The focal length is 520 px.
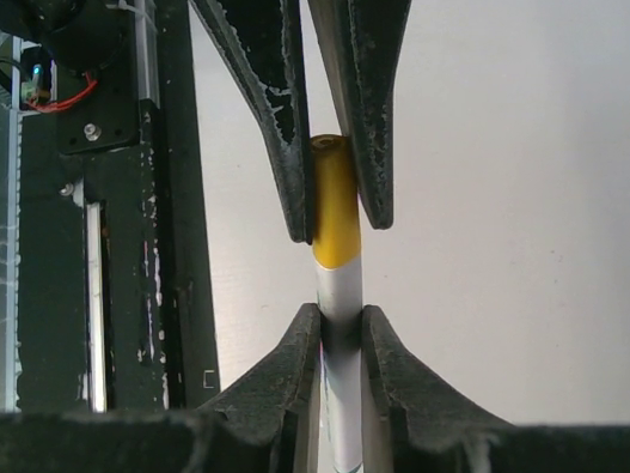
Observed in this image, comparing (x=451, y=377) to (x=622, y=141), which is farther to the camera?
(x=622, y=141)

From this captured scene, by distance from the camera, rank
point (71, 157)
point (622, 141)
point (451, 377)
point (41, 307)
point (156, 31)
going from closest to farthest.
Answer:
point (451, 377) → point (622, 141) → point (41, 307) → point (71, 157) → point (156, 31)

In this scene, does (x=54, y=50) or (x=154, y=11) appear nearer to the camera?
(x=54, y=50)

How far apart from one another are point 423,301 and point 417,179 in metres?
0.10

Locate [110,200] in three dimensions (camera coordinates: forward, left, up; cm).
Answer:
(43.9, 16.8, 2.9)

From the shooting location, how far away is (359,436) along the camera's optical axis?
157 mm

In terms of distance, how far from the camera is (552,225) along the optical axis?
0.38m

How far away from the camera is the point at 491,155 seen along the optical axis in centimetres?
39.9

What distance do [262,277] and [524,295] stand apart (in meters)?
0.20

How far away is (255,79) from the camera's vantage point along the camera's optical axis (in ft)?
0.30

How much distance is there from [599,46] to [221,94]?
0.32 m

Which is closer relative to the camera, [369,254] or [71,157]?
[369,254]

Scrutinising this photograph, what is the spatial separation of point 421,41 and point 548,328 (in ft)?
0.84

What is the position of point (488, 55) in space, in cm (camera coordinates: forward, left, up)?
(42.3, -14.4, 14.9)

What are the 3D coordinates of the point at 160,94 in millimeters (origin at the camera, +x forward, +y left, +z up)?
(471, 136, 126)

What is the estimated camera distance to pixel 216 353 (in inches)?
15.55

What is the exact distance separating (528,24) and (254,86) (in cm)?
40.9

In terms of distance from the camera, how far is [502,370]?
0.35 m

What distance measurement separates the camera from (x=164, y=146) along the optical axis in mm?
456

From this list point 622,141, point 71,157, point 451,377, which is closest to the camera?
point 451,377

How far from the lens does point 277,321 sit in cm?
39.1

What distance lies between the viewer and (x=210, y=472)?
38mm

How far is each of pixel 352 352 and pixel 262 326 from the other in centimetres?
26.0
